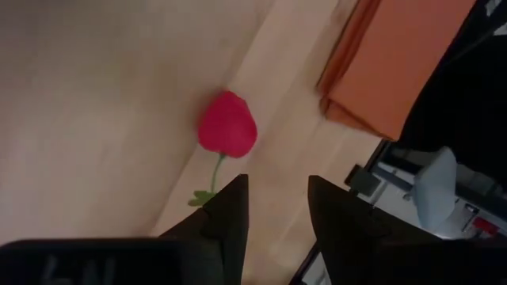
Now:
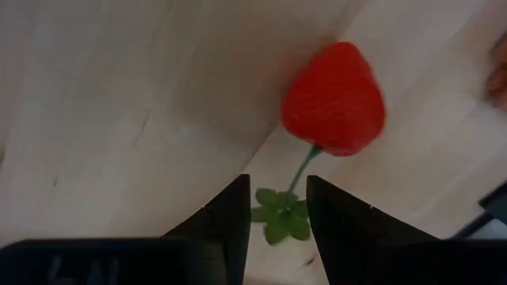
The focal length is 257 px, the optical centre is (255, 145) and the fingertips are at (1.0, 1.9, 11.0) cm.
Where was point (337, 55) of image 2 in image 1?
[225, 97]
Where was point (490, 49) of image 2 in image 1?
[314, 87]
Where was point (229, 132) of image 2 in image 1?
[166, 152]
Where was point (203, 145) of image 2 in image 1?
[148, 164]
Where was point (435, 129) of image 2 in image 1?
[298, 136]
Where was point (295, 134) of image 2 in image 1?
[207, 149]
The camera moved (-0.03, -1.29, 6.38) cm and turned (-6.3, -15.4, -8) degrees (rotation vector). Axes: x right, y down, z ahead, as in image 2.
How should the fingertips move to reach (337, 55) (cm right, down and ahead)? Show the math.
Same point in image 1: (225, 97)
Lens distortion: small
Corrected for the turn = (225, 97) rotated by (6.3, 15.4, 8) degrees = (304, 67)
Disparity in x = 304 − 337 = -33 px
Pixels from centre = 304 − 255 = 49 px
Depth = (focal length × move right − pixels from centre × move ahead) / disparity = (257 × (-0.03) − 49 × 6.38) / (-33) = (-7.71 − 312.62) / (-33) = -320.33 / (-33) = 9.7 cm
Right of the camera = (x − centre x) × depth / focal length = (337 − 255) × 9.7 / 257 = 3.1 cm
Down from the camera = (y − centre y) × depth / focal length = (55 − 145) × 9.7 / 257 = -3.4 cm
Offset = (right, down, depth) − fingertips = (3.1, -3.4, 9.7) − (1.0, 1.9, 11.0) = (2.1, -5.3, -1.3) cm
If I closed now, would that point be between the fingertips? no
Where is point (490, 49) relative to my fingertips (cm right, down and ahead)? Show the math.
Same point in image 1: (314, 87)
Lens distortion: small
Corrected for the turn = (314, 87) rotated by (6.3, 15.4, 8) degrees = (408, 63)
Disparity in x = 408 − 490 = -82 px
Pixels from centre = 408 − 255 = 153 px
Depth = (focal length × move right − pixels from centre × move ahead) / disparity = (257 × (-0.03) − 153 × 6.38) / (-82) = (-7.71 − 976.14) / (-82) = -983.85 / (-82) = 12.0 cm
Right of the camera = (x − centre x) × depth / focal length = (490 − 255) × 12.0 / 257 = 11.0 cm
Down from the camera = (y − centre y) × depth / focal length = (49 − 145) × 12.0 / 257 = -4.5 cm
Offset = (right, down, depth) − fingertips = (11.0, -4.5, 12.0) − (1.0, 1.9, 11.0) = (10.0, -6.4, 1.0) cm
If I closed now, would that point be between the fingertips? no
